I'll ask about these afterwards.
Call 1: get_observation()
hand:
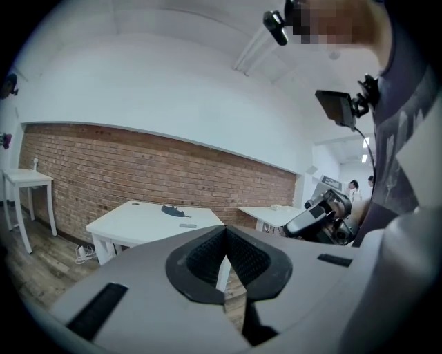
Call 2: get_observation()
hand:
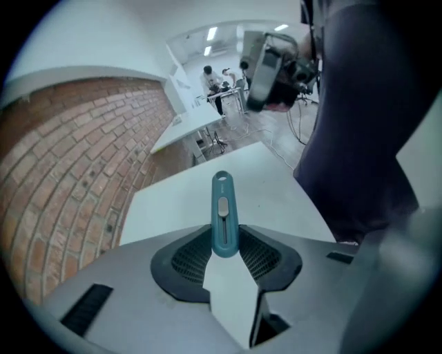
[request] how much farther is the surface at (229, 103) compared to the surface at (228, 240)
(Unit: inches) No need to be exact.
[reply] About 162 inches.
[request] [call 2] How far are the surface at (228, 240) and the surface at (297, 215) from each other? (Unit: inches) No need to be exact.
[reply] About 6 inches.
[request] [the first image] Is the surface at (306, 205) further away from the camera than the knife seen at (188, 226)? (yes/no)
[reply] No.
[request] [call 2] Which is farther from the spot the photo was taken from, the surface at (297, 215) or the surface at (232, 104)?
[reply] The surface at (232, 104).
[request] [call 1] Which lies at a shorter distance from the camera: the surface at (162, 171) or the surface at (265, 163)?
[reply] The surface at (162, 171).
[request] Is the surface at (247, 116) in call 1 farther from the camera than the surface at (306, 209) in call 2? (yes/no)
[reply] Yes.
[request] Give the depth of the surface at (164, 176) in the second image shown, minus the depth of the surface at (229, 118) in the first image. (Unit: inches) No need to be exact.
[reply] -12 inches.
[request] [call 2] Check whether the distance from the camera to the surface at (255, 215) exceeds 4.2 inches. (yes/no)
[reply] Yes.
